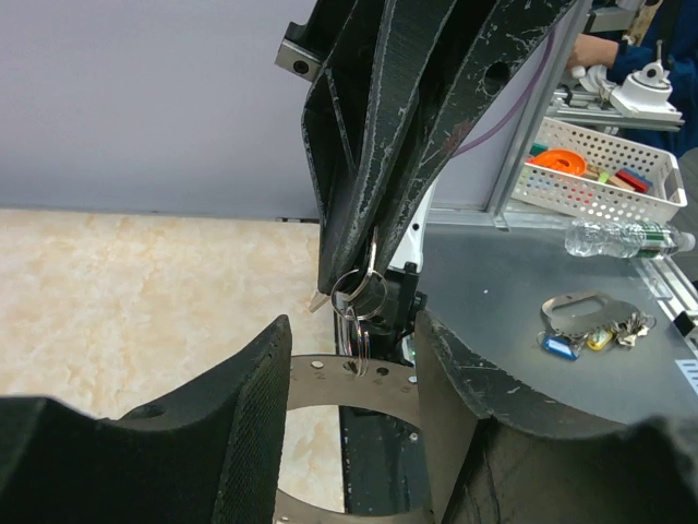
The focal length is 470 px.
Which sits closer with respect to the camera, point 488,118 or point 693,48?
point 488,118

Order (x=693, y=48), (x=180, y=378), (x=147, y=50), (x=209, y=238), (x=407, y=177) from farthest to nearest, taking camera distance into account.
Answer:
(x=693, y=48) → (x=209, y=238) → (x=147, y=50) → (x=180, y=378) → (x=407, y=177)

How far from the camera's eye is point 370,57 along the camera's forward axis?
0.520 ft

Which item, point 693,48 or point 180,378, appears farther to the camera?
point 693,48

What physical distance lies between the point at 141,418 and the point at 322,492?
0.45 m

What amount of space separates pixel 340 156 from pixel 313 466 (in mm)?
410

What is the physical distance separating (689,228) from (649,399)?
2.19m

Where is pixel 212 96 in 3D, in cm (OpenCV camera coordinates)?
(-20.0, -24.1, 68.9)

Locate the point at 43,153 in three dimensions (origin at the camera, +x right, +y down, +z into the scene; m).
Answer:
(-0.474, -0.168, 0.730)

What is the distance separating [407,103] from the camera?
13.3 cm

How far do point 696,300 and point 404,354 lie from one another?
513mm

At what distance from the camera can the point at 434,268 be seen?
0.73 meters

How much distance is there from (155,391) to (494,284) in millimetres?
489

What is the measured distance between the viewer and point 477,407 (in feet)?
0.26

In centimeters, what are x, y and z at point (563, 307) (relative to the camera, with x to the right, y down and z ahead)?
(31.6, 6.7, 68.9)

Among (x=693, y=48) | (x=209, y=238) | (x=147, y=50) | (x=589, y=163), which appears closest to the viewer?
(x=147, y=50)

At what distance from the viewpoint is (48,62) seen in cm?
64.2

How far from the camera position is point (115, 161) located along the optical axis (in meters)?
0.75

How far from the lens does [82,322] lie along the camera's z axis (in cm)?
58.7

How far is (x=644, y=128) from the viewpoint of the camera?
3.922 ft

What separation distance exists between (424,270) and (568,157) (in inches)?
17.61

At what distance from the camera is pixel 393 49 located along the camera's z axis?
128 mm

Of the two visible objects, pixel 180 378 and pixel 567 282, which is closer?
pixel 180 378
